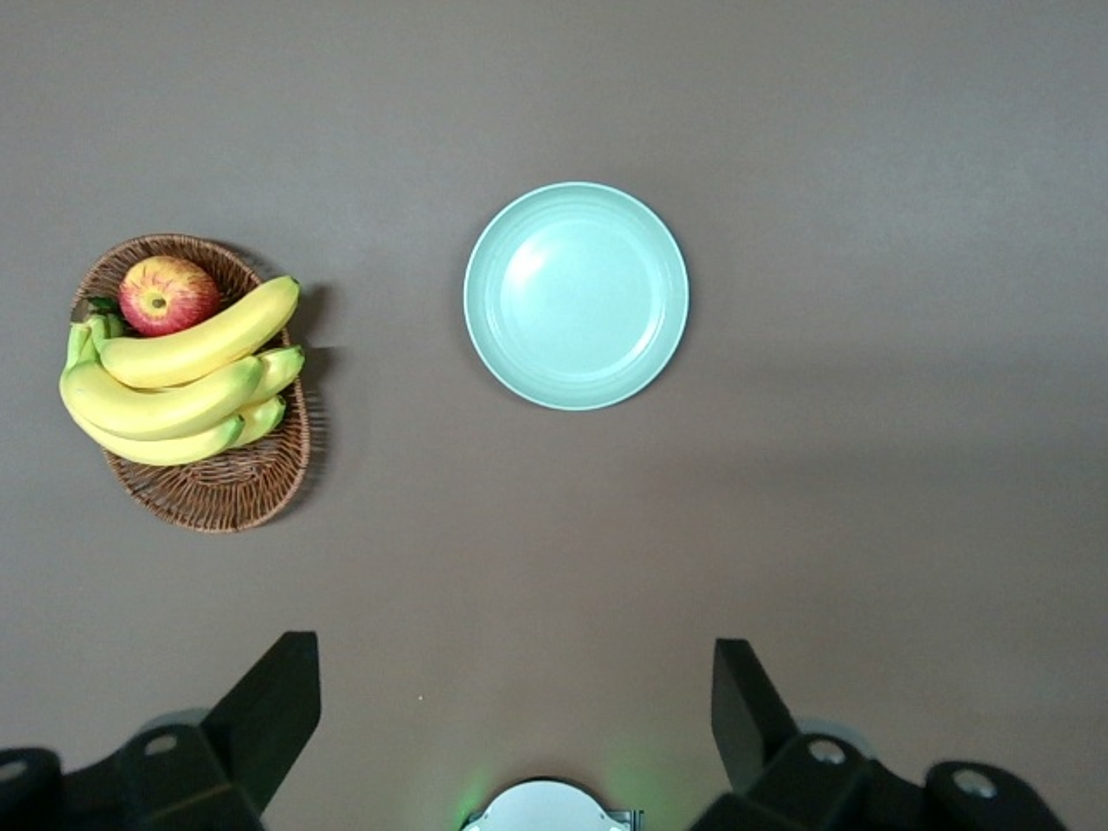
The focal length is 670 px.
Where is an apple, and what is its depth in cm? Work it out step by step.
Location: (168, 295)
Opposite edges: (123, 315), (207, 273)
Size in the image = √((207 − 123)² + (315 − 273)²) = 94 px
Actual size ≈ 7.5 cm
Distance = focal length × actual size / size in the image = 670 × 7.5 / 94 = 53.5 cm
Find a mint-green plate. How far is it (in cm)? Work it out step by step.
Location: (577, 295)
Opposite edges: (576, 182), (576, 411)
Size in the image = 411 − 182 = 229 px
Actual size ≈ 19.9 cm
Distance = focal length × actual size / size in the image = 670 × 19.9 / 229 = 58.2 cm
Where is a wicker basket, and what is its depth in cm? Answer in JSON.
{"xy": [224, 494], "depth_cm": 65.6}
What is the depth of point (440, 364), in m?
0.632
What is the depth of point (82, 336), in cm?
57.4
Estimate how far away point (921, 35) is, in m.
0.561
